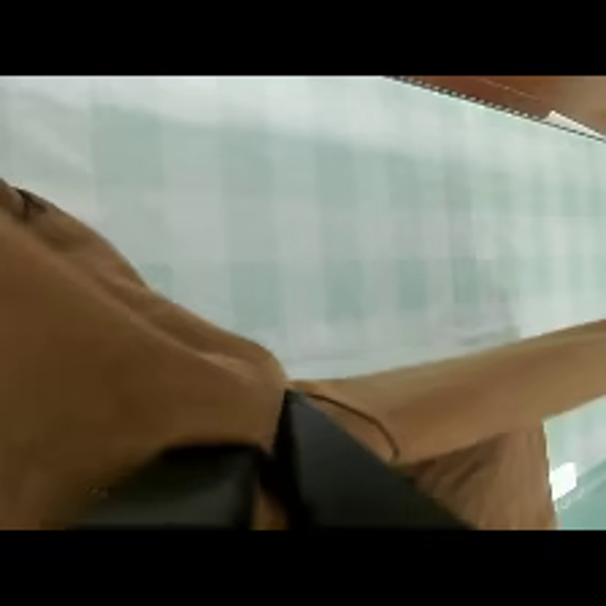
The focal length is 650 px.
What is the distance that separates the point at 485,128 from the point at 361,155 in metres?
0.18

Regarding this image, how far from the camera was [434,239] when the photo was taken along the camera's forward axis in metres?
0.50

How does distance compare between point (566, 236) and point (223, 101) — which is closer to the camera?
point (223, 101)

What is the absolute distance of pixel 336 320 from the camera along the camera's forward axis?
1.368 ft

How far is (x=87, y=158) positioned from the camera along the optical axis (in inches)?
11.89

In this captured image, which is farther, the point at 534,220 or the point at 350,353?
the point at 534,220

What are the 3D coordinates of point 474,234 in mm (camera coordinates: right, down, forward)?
(162, -67, 547)

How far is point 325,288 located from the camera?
0.41 m

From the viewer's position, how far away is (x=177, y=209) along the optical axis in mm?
339

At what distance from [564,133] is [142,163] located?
521mm

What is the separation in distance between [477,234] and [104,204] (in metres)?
0.35

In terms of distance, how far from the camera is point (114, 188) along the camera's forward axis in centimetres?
31.1

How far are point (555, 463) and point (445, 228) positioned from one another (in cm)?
27.4

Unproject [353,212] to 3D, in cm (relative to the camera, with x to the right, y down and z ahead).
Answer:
(4.8, -6.8, 43.9)

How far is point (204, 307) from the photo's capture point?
34.7 centimetres

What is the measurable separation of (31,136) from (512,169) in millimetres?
456

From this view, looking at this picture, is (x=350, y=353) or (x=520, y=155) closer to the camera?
(x=350, y=353)

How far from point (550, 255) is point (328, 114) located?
0.33 meters

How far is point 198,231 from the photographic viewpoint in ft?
1.14

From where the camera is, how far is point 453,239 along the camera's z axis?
52.3 centimetres

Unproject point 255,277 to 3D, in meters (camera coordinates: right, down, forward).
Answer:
(-0.015, -0.021, 0.374)
